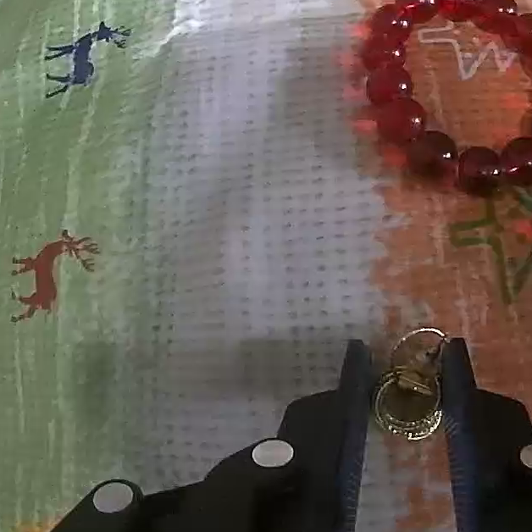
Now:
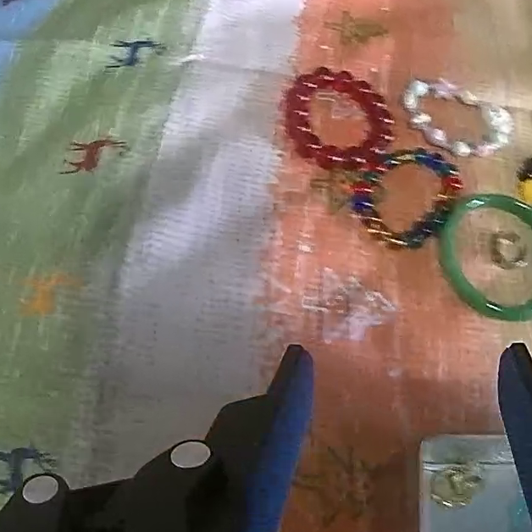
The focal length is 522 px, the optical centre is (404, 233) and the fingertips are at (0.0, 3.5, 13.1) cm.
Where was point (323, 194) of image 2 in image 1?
[483, 260]
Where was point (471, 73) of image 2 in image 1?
out of view
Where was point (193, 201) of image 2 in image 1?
[234, 331]
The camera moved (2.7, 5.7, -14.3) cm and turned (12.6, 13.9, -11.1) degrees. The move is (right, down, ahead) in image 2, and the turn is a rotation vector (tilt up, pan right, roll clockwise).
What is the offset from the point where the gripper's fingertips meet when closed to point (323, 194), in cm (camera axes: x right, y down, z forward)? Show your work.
Match in image 1: (483, 260)
Lens distortion: small
Without the rotation = (483, 260) rotated by (-12.6, -13.9, 11.1) degrees = (338, 381)
Shift in y = 381 - 194 = 187 px
Pixels from centre = 381 - 233 = 148 px
Depth = (focal length * move down - pixels from centre * move ahead) / shift = (522 * 5.7 - 148 * (-14.3)) / 187 = (2975.4 - (-2116.4)) / 187 = 5091.8 / 187 = 27.2 cm
Right of the camera = (x - centre x) * depth / focal length = (323 - 404) * 27.2 / 522 = -4.2 cm
Down from the camera = (y - centre y) * depth / focal length = (194 - 233) * 27.2 / 522 = -2.0 cm
Offset = (right, down, depth) - fingertips = (-4.2, -2.0, 27.2) - (0.0, 3.5, 13.1) = (-4.2, -5.5, 14.1) cm
Between the fingers? no
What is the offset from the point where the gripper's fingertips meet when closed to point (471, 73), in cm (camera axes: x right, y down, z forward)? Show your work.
Match in image 1: out of view, so can't triangulate
Depth: about 34.9 cm
Right of the camera: about 4.6 cm
Down from the camera: about -11.2 cm
Offset = (right, down, depth) - fingertips = (4.6, -11.2, 34.9) - (0.0, 3.5, 13.1) = (4.6, -14.7, 21.8) cm
Between the fingers? no
